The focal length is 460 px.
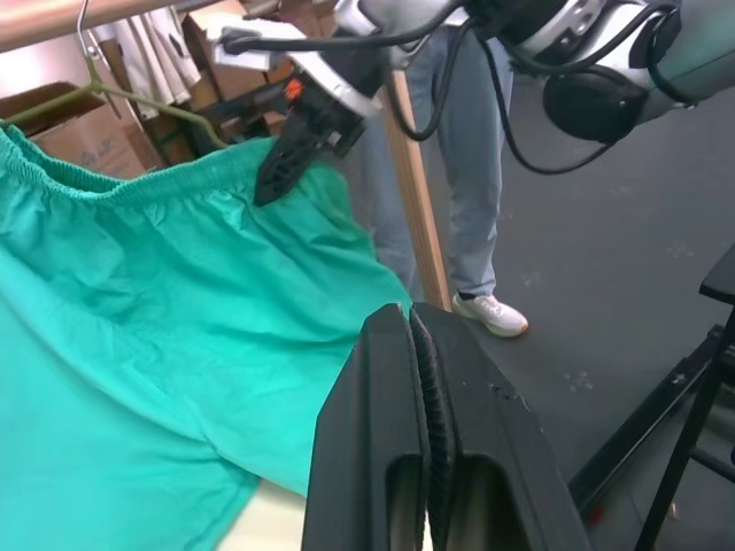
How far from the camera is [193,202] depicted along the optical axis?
0.326m

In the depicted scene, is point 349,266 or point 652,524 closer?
point 349,266

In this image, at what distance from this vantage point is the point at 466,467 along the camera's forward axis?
6.1 cm

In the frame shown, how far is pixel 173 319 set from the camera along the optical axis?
1.132 ft

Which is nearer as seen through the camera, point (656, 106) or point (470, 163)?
point (656, 106)

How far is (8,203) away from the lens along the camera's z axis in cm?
27.3

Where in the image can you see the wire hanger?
[156,106]

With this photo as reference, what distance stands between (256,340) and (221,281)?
0.053 meters

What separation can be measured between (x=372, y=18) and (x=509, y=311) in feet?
3.188

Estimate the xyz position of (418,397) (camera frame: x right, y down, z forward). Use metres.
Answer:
(0.008, 0.018, 0.069)

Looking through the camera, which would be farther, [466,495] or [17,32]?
[17,32]

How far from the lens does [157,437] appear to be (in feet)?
1.010

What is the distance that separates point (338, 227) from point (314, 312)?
69 millimetres

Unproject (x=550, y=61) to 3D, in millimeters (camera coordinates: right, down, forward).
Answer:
(125, -149, 307)

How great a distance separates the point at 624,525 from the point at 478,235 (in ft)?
2.090

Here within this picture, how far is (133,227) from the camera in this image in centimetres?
31.4

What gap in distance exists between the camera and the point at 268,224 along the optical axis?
34.1 centimetres

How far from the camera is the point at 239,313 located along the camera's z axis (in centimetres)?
35.3
